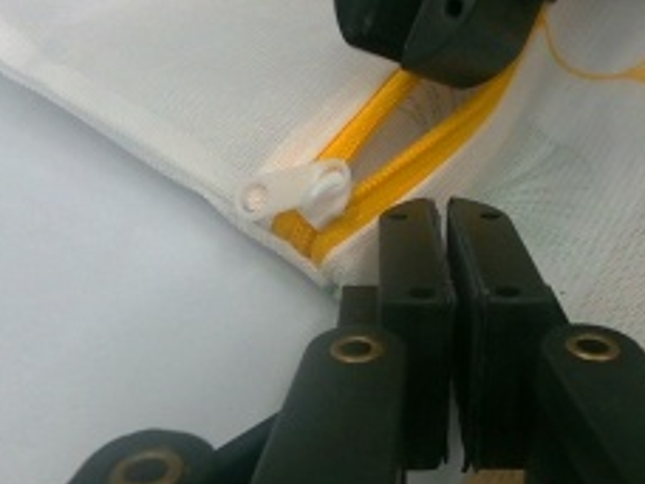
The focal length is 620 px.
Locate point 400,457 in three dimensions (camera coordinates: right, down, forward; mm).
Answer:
(8, 21, 58)

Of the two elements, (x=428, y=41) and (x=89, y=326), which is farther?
(x=89, y=326)

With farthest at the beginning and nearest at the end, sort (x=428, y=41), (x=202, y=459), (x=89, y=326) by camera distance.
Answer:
(x=89, y=326) → (x=428, y=41) → (x=202, y=459)

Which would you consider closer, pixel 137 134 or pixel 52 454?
pixel 52 454

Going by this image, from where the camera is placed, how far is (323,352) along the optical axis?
7.2 centimetres

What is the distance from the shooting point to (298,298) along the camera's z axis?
0.112m

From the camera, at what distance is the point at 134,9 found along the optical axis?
158mm

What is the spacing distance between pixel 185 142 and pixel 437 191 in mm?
55

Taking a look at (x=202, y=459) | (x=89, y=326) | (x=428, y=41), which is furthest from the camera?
(x=89, y=326)

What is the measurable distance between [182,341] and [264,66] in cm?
6.6

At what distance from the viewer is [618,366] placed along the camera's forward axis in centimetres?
6.4

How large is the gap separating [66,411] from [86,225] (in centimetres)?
4.0

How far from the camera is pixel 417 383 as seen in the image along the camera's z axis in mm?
79

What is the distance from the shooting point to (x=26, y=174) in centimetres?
14.3

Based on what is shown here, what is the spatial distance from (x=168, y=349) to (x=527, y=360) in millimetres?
67

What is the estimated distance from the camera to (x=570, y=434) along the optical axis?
0.060 meters

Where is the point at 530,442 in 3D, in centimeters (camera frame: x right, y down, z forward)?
(2.7, 2.6, 7.7)

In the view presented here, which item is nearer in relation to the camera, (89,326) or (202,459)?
(202,459)

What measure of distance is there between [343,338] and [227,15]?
0.106 metres

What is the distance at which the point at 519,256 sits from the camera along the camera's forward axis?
84 mm

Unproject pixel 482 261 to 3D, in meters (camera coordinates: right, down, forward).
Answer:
(0.022, 0.003, 0.083)

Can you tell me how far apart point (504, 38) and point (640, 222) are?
4.7 centimetres

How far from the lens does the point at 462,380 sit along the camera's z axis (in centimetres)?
8.1
